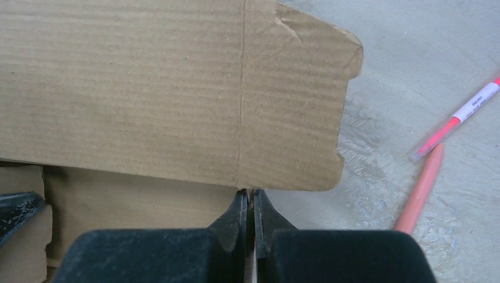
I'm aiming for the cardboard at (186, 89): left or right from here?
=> I'm going with left.
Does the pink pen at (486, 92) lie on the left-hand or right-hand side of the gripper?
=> That's right.
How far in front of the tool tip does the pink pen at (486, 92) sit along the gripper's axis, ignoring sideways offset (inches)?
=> About 4.1 inches.
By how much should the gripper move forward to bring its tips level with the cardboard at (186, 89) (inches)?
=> Estimated 0.3 inches.
